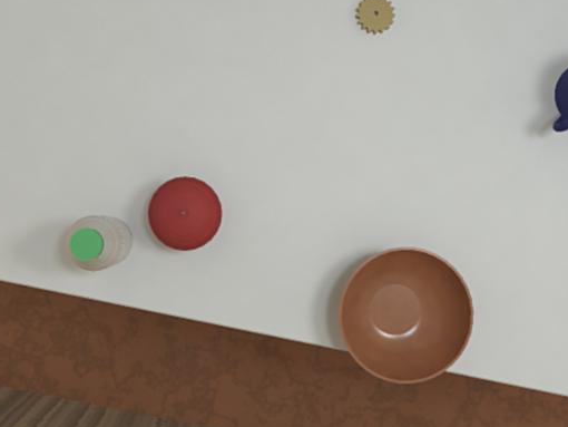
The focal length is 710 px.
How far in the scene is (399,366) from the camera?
0.791m

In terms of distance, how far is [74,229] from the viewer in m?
0.682

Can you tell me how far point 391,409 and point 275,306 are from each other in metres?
0.972

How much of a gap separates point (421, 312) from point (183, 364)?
3.051 ft

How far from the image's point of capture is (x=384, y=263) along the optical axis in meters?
0.798

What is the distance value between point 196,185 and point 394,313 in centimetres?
26.8

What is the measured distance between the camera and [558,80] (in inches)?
32.96

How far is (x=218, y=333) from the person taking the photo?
1.638m

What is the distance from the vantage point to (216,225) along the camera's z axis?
0.747 metres

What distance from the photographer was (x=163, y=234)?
2.408 feet

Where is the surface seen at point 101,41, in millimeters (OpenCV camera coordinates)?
(-204, -192, 791)

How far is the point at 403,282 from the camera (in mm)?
815

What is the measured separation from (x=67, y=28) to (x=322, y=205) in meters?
0.349

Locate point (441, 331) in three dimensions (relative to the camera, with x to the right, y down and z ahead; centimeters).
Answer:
(17.4, 13.1, 80.4)

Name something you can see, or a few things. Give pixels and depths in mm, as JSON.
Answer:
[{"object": "bottle", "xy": [98, 242], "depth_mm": 653}, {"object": "gear", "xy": [376, 8], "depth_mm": 813}, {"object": "bowl", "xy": [405, 314], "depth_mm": 815}]

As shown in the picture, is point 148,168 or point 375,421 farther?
point 375,421

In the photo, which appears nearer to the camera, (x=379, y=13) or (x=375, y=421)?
(x=379, y=13)
